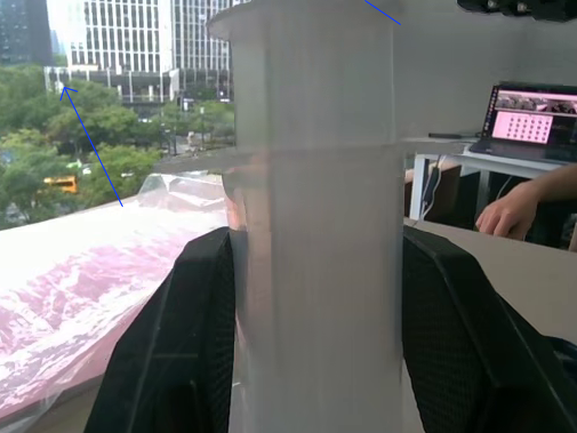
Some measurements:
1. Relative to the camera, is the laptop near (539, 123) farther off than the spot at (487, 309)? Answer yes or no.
Yes.
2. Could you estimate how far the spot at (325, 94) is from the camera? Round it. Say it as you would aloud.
Three inches.
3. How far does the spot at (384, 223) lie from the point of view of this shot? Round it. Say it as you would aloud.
Three inches.
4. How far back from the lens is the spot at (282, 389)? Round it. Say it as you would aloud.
Four inches.
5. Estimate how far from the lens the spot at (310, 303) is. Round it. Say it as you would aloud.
Three inches.
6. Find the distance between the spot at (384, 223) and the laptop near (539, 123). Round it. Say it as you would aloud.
Forty-six inches.
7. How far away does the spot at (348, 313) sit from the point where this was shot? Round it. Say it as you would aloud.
Three inches.
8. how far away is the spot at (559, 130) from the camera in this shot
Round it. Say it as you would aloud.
Forty-one inches.
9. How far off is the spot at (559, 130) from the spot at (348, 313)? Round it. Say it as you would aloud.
Forty-six inches.
